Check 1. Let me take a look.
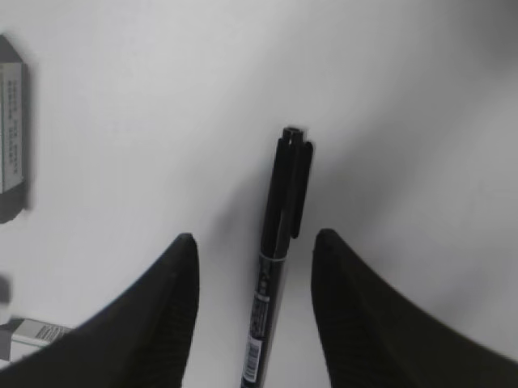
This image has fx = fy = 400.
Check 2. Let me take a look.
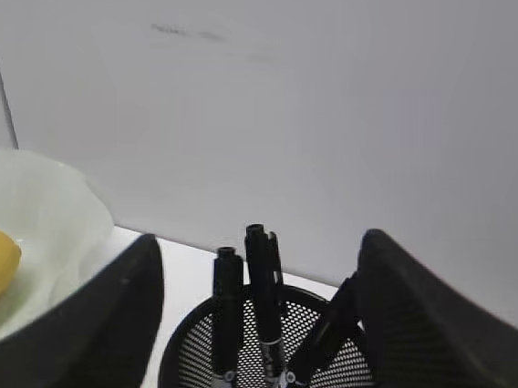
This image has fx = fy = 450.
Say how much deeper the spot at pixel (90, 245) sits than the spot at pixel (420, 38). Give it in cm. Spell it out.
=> Six centimetres
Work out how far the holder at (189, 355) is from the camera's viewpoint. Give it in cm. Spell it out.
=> Nineteen centimetres
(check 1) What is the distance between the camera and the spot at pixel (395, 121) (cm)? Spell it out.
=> Fourteen centimetres
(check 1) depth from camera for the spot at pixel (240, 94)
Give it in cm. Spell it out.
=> Fourteen centimetres
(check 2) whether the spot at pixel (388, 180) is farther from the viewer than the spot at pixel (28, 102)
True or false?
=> False
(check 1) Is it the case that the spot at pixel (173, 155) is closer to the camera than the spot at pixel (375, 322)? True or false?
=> False
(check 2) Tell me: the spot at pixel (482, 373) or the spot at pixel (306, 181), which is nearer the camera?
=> The spot at pixel (482, 373)
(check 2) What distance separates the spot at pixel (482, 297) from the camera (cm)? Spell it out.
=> Thirty-one centimetres
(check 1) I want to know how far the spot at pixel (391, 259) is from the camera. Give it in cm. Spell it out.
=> Sixteen centimetres
